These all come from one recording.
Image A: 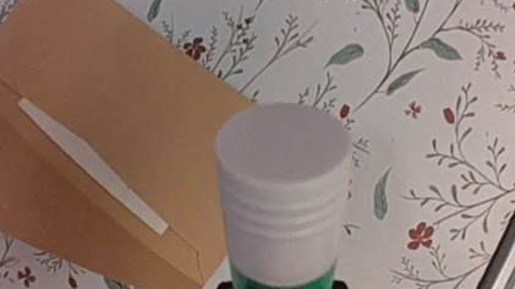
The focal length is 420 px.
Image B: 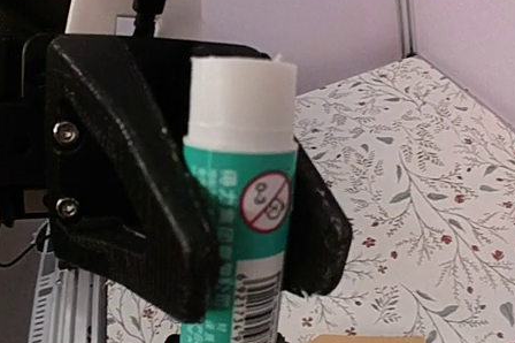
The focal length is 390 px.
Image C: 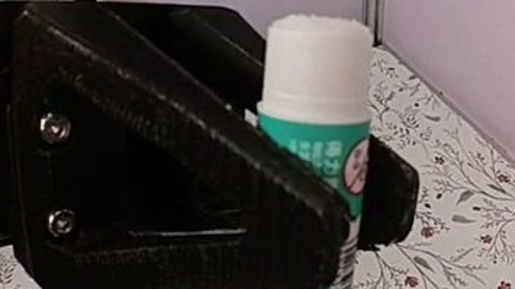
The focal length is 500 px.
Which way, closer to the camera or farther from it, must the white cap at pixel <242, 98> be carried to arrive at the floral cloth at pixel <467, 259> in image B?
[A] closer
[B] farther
[B]

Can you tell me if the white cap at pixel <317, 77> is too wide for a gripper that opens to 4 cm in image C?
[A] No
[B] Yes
[A]

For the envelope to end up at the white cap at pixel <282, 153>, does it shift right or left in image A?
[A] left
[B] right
[B]

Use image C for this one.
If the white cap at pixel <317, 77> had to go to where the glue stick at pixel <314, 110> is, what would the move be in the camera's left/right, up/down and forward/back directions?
left by 0.0 cm / down by 0.5 cm / forward by 0.0 cm

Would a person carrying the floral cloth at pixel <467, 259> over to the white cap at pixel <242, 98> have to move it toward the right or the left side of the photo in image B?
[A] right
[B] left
[B]

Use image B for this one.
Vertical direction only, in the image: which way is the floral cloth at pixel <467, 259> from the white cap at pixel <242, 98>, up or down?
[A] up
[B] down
[B]

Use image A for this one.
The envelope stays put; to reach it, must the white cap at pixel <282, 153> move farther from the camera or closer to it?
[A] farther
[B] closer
[A]

